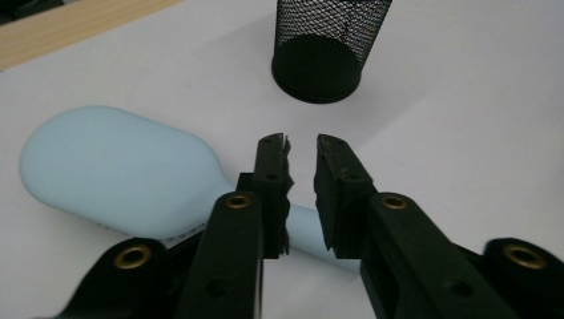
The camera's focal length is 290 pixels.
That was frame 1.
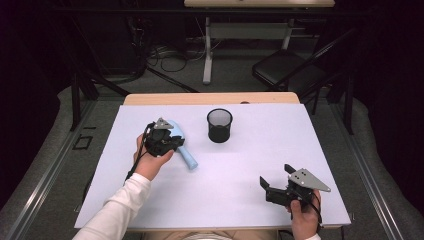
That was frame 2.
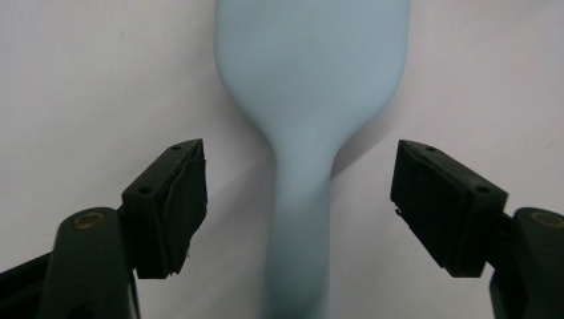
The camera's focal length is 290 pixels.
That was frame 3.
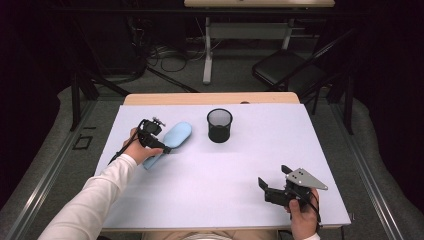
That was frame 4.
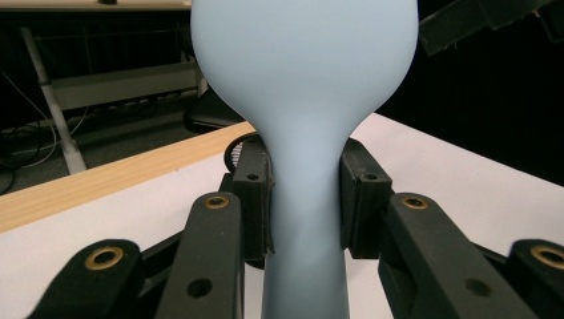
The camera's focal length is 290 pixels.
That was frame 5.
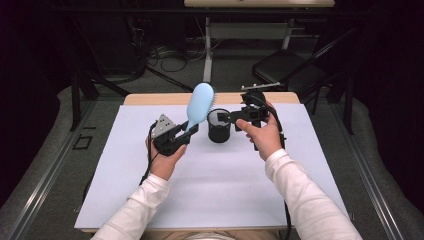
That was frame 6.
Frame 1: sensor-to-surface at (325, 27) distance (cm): 18.8
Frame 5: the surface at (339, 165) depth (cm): 9.8
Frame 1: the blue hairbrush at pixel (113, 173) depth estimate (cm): 16.5
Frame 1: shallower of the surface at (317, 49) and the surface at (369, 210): surface at (369, 210)
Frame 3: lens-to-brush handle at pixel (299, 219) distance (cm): 9.8
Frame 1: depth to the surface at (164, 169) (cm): 17.0
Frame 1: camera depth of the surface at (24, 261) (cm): 17.7
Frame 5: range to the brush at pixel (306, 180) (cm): 9.2
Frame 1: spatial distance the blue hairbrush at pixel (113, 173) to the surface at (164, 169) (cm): 2.8
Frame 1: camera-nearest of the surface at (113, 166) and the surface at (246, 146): surface at (113, 166)
